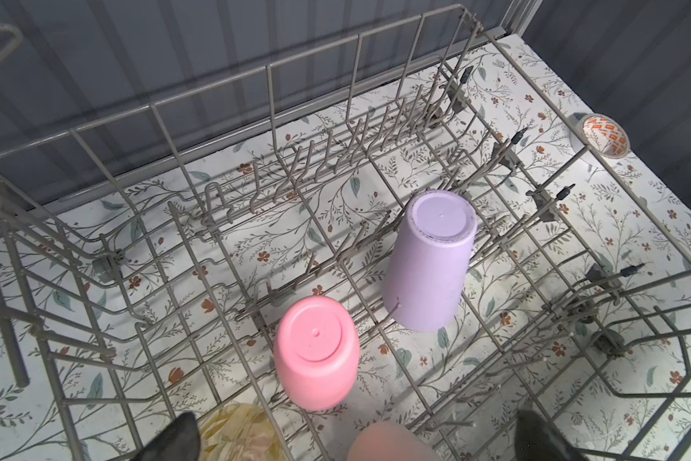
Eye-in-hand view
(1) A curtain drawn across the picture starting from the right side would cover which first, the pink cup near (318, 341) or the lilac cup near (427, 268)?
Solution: the lilac cup
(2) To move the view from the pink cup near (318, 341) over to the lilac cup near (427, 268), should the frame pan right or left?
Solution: right
